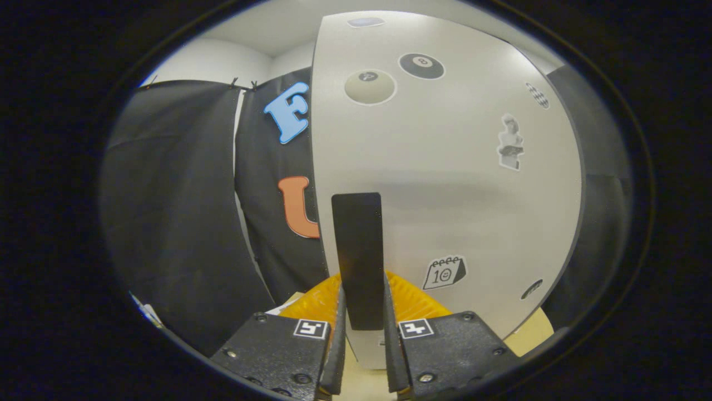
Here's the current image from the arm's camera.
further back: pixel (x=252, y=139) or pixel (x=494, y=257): Pixel (x=252, y=139).
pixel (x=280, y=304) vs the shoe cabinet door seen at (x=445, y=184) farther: Pixel (x=280, y=304).
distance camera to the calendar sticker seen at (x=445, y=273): 16.7 cm.
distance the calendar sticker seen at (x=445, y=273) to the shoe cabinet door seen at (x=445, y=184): 10.6 cm.
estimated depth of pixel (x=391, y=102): 14.3 cm.
